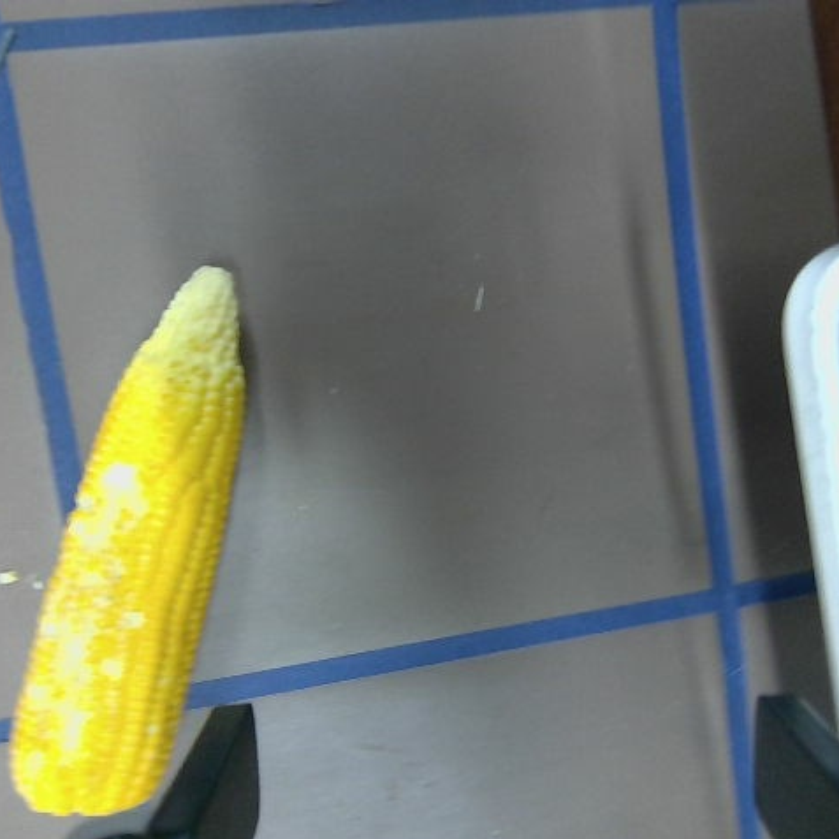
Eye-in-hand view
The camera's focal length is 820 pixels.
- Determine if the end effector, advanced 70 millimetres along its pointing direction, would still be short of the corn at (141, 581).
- yes
